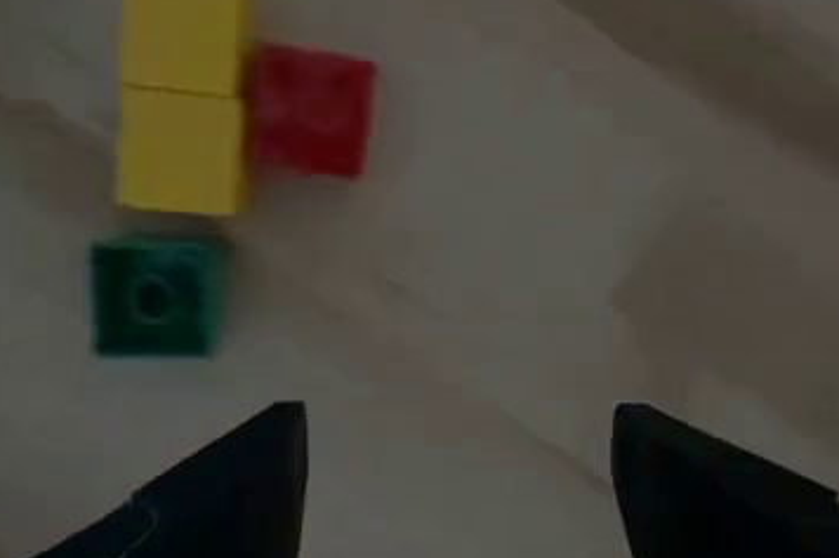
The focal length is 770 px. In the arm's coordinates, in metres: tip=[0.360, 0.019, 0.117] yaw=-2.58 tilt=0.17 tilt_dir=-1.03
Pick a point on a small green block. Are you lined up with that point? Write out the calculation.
Small green block: at (159, 274)
Where the gripper would land: (429, 281)
Error right in the picture ≈ -0.075 m
Error up in the picture ≈ 0.006 m
Picture right, in the arm's axes = (cos(yaw), sin(yaw)) = (cos(-2.58), sin(-2.58)) = (-0.846, -0.533)
Picture up, in the arm's axes = (-sin(yaw), cos(yaw)) = (0.533, -0.846)
Move = error right * picture right + error up * picture up = -0.075 * (-0.846, -0.533) + 0.006 * (0.533, -0.846) = (0.067, 0.035) m
Target = tip + move = (0.360, 0.019) + (0.067, 0.035) = (0.427, 0.054) m
Length of the move = sqrt(0.067^2 + 0.035^2) = 0.076 m
Lined up (within 0.02 m)? 0.076 >= 0.02, so no
